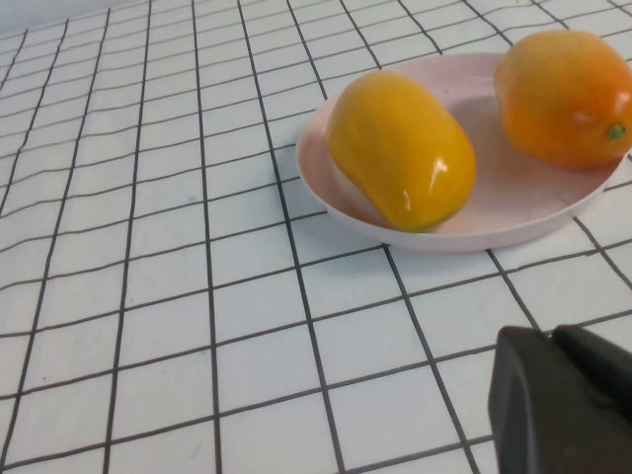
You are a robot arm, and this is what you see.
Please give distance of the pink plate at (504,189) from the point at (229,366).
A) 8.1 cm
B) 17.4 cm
B) 17.4 cm
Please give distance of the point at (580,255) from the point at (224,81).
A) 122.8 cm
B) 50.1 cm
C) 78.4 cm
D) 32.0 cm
D) 32.0 cm
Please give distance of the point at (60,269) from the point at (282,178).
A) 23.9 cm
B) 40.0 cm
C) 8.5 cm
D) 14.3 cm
D) 14.3 cm
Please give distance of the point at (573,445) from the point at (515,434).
0.7 cm
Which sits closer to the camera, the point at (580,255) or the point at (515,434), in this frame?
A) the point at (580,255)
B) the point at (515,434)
B) the point at (515,434)
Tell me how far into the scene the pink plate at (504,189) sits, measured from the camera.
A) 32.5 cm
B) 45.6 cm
A) 32.5 cm
